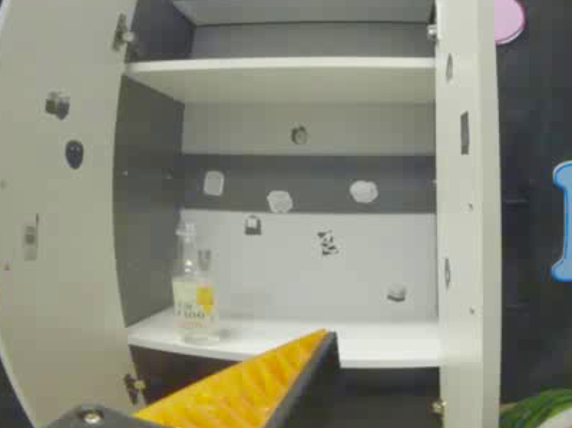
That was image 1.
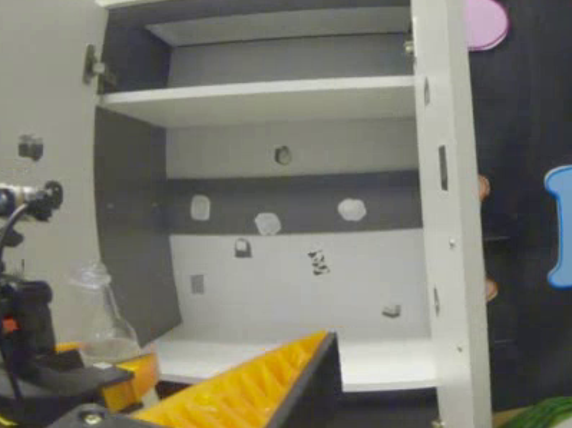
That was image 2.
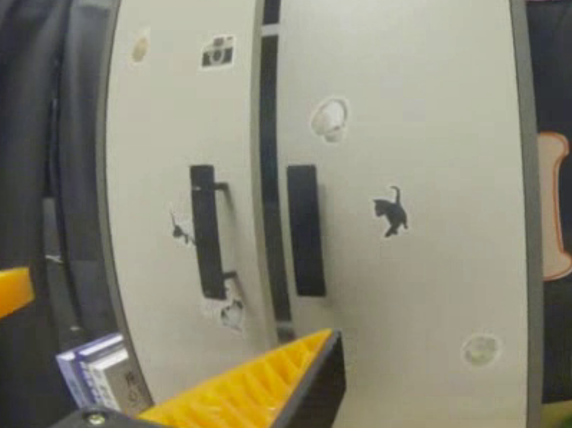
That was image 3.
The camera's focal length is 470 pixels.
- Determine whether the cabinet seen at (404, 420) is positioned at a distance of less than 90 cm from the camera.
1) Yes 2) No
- 1
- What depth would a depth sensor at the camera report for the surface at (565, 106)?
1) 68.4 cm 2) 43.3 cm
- 1
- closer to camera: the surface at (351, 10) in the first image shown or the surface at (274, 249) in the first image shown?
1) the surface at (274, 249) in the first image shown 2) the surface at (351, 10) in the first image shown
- 2
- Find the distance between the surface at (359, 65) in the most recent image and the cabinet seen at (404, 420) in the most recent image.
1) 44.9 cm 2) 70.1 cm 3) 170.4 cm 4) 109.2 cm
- 1
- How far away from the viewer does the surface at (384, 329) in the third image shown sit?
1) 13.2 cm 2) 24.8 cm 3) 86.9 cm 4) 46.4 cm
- 4
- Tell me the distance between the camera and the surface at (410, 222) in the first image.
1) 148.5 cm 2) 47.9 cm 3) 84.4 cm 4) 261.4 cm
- 3
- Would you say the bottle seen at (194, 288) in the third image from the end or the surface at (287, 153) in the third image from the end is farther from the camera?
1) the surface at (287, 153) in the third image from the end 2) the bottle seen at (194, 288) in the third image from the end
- 1
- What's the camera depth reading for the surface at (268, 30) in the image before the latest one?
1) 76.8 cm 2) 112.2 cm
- 1
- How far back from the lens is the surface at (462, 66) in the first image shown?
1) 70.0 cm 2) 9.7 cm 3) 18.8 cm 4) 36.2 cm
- 4
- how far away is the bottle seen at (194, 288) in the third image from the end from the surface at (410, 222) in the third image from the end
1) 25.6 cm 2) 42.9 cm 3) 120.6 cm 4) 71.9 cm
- 2
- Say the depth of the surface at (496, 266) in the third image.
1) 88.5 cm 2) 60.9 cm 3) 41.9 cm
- 3
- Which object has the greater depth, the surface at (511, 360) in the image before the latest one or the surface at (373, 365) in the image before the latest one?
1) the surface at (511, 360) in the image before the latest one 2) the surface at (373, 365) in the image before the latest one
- 1
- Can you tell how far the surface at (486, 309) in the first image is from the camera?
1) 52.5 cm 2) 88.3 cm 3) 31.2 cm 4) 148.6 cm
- 3
